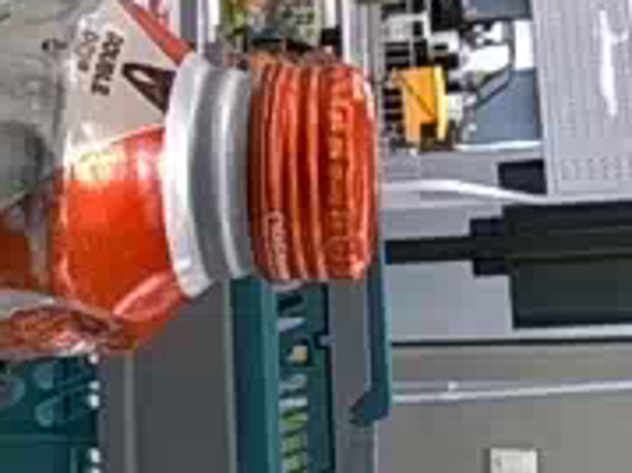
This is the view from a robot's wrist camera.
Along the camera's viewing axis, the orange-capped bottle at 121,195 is 11.5 centimetres out.
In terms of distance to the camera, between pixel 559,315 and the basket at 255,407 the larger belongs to pixel 559,315.
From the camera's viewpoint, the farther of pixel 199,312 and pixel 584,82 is pixel 584,82.
